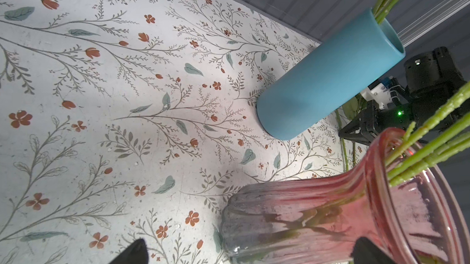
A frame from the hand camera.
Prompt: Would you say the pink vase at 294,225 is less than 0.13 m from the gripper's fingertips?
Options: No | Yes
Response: Yes

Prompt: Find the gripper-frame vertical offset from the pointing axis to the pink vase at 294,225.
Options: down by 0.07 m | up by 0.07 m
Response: down by 0.07 m

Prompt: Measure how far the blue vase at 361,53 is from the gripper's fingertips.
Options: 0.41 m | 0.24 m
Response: 0.24 m

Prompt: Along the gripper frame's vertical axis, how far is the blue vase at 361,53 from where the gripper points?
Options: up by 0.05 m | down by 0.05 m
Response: up by 0.05 m

